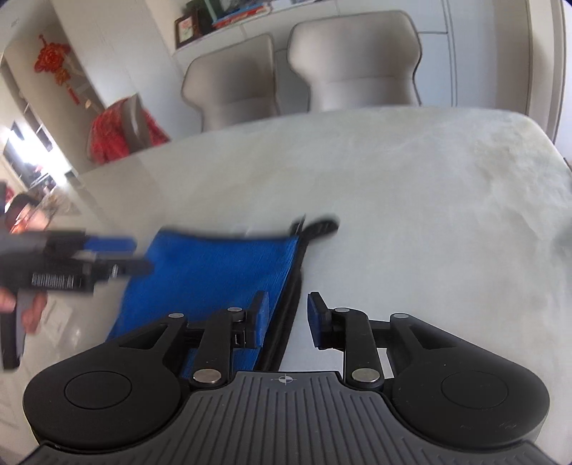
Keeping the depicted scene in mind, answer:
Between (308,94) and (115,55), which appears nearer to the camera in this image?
(308,94)

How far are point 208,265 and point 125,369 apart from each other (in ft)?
0.631

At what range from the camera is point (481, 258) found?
185mm

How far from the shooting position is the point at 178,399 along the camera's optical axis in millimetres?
47

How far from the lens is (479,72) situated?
74.6 centimetres

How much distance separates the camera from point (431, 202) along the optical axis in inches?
9.48

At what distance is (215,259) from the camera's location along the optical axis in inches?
9.61

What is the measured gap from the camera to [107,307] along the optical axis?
28.8cm

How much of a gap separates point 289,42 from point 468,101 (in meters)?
0.811

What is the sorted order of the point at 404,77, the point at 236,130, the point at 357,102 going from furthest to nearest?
the point at 357,102
the point at 404,77
the point at 236,130

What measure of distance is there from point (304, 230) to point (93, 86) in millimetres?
2026

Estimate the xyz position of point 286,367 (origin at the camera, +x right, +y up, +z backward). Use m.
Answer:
(0.000, -0.099, -0.184)

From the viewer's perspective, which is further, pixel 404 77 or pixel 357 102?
pixel 357 102

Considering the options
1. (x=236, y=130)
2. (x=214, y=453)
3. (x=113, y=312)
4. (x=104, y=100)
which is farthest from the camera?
(x=104, y=100)

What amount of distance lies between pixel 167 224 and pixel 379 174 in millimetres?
290

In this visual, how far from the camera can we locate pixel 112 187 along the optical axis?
55.1 cm

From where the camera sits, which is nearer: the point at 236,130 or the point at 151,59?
the point at 236,130

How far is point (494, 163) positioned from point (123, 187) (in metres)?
0.684

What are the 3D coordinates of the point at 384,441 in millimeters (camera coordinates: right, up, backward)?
(18, -38, -36)

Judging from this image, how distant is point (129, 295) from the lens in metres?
0.238

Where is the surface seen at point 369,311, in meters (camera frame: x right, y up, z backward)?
(0.064, -0.058, -0.194)

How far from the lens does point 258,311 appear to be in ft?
0.338

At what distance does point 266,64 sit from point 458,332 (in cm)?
98.6
